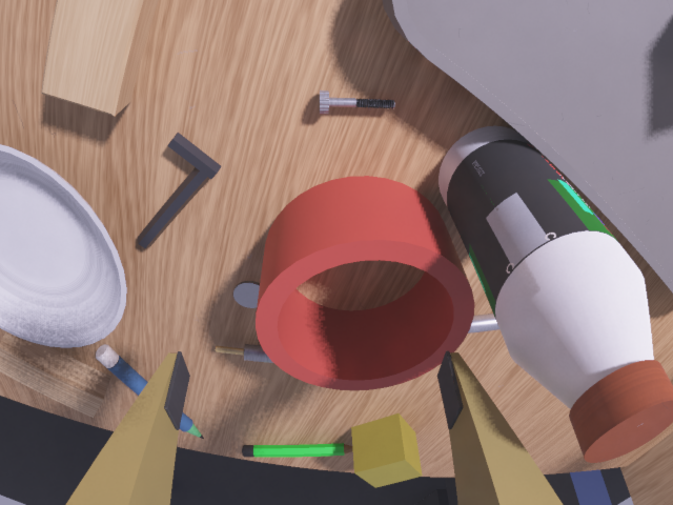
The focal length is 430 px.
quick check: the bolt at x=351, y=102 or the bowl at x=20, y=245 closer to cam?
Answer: bolt
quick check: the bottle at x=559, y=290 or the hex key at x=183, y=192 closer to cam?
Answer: bottle
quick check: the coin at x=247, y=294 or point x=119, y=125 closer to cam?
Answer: point x=119, y=125
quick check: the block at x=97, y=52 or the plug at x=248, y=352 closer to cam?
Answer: block
